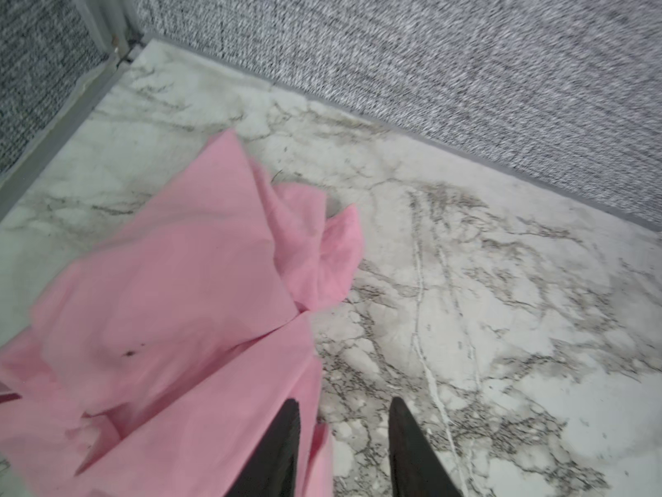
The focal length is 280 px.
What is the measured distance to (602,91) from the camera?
310 mm

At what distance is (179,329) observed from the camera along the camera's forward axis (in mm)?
154

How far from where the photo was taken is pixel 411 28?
0.302 m

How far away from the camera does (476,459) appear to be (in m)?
0.224

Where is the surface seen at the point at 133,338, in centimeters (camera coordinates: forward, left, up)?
(15.1, 10.5, -4.5)

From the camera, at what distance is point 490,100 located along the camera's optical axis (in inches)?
13.53

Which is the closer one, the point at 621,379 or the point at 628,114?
the point at 621,379

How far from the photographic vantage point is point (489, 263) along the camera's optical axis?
1.006 ft

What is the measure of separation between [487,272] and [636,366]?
197 mm

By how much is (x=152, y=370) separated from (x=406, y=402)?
188mm

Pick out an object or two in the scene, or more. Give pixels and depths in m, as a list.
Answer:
- cloth [173,301]: 0.153 m

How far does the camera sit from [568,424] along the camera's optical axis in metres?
0.252

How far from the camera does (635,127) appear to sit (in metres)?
0.332

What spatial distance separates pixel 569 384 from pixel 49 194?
0.501 metres

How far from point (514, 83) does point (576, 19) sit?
67 millimetres

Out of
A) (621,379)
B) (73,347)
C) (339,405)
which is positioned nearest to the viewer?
(73,347)

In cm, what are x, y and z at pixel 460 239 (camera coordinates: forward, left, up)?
(31.1, -14.8, 0.9)

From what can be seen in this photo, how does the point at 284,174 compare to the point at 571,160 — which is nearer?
the point at 284,174
